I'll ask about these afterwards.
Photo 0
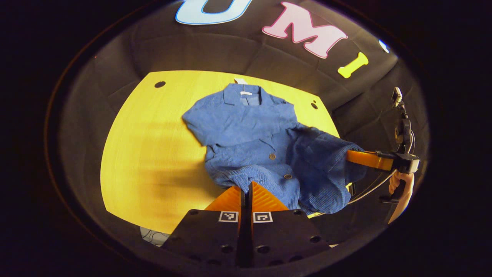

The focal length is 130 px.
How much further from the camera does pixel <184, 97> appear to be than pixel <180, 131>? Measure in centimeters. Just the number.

7.2

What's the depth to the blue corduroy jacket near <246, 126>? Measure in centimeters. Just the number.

40.8

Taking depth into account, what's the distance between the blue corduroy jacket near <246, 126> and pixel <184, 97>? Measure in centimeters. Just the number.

30.1

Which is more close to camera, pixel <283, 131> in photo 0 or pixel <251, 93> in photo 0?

pixel <283, 131> in photo 0

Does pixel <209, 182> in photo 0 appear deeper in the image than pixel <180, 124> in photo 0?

Nope

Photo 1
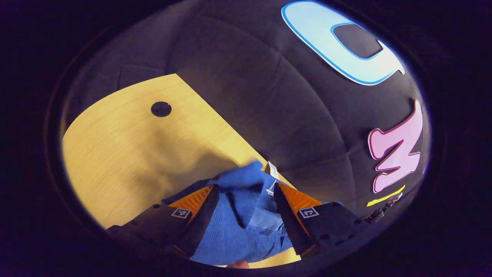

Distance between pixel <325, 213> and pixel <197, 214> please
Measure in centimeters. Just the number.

10.1

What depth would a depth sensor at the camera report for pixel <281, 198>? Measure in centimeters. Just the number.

11.7

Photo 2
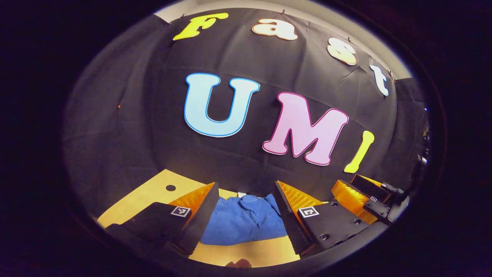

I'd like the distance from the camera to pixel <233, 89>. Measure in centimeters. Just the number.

47.3

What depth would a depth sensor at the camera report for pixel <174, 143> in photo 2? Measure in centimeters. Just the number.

59.0

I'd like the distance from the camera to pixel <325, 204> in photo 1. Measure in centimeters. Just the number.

7.4

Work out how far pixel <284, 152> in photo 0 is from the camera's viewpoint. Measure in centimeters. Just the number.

40.7

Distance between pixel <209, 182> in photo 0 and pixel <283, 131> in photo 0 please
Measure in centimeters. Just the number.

32.5

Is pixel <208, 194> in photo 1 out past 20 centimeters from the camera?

Nope

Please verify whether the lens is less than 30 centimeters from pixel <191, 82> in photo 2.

Nope

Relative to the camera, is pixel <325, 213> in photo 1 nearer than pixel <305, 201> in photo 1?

Yep

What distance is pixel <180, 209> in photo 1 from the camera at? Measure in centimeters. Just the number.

7.2

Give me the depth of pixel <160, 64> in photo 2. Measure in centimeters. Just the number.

43.3

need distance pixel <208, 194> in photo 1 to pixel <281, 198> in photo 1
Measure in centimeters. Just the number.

8.0

